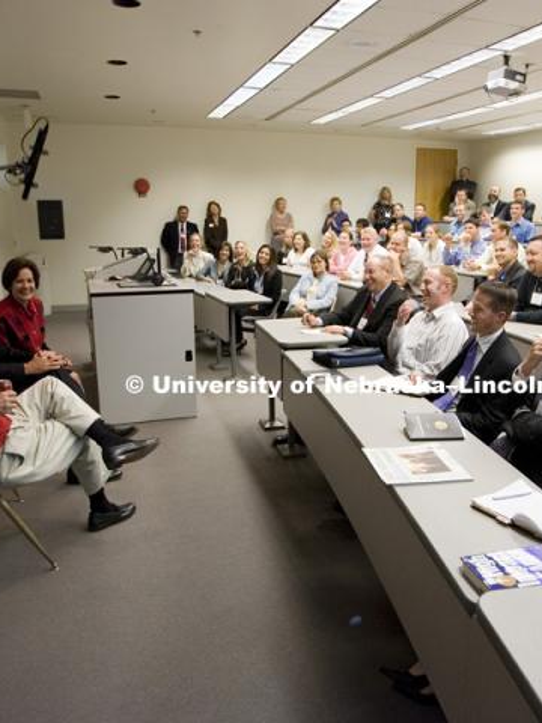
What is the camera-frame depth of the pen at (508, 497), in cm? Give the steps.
Edge pixels: (492, 499), (529, 494)
Physical size across the view: about 10.2 cm
Size in pixels = sqrt((529 - 492)^2 + (499 - 494)^2) = 37 px
Focal length: about 580 px
Depth = focal length * physical size / size in pixels = 580 * 10.2 / 37 = 159.9 cm
